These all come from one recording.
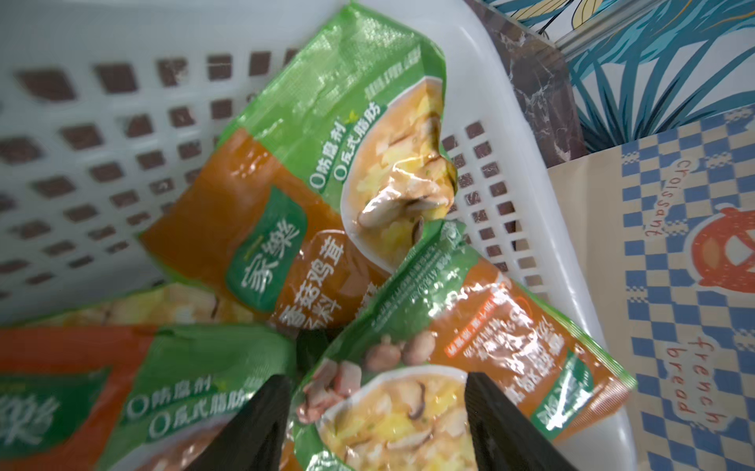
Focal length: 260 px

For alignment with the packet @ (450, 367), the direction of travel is right.
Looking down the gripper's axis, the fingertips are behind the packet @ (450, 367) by 2.0 cm.
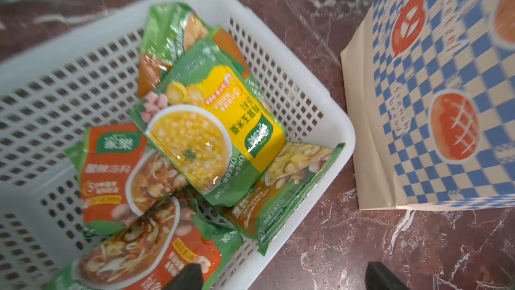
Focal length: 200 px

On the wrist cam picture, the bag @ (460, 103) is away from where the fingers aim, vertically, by 5.4 cm up.
